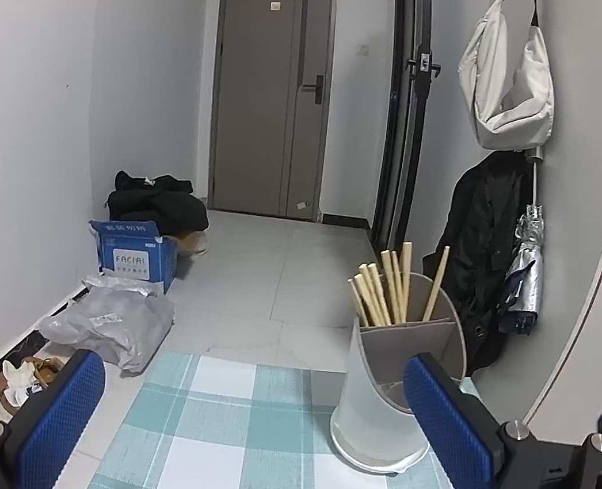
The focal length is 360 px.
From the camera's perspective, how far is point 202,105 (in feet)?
7.880

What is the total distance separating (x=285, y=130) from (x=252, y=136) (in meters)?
0.253

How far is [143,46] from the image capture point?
1.393m

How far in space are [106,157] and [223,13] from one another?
1.681m

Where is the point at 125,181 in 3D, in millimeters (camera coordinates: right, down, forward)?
(-727, -272, 1345)

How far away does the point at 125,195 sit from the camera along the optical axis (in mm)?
1219

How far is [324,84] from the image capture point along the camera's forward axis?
2.372 metres

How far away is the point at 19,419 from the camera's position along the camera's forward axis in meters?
0.056

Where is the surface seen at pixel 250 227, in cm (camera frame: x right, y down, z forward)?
(-34.1, -11.6, 239.8)

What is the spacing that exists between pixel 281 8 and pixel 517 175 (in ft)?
7.624

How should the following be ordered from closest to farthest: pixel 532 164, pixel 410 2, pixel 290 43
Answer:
pixel 532 164 < pixel 410 2 < pixel 290 43

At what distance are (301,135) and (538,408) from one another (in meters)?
2.335

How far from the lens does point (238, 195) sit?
8.853 feet

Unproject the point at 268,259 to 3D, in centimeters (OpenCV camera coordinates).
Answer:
(-17.5, 8.3, 191.8)

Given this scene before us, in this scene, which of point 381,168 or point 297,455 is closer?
point 297,455

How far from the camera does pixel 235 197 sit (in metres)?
2.703

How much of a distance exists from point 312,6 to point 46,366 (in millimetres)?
2640

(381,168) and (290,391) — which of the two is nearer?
(290,391)

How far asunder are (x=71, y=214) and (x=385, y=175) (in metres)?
1.887

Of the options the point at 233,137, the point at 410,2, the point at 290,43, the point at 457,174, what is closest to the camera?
the point at 457,174

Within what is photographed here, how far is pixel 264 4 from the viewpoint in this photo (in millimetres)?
2175

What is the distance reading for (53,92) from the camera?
0.851 meters

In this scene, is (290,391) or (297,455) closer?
(297,455)
